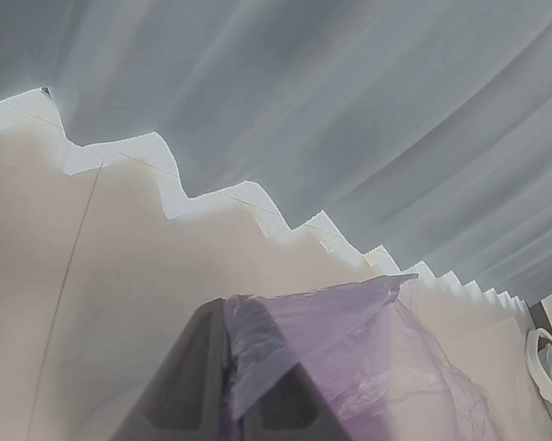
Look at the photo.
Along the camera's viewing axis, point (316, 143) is 54.5 centimetres out.
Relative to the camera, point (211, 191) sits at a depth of 53.1 centimetres.
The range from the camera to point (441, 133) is 56.5 centimetres.
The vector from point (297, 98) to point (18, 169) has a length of 39.4 centimetres.
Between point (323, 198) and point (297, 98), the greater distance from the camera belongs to point (323, 198).
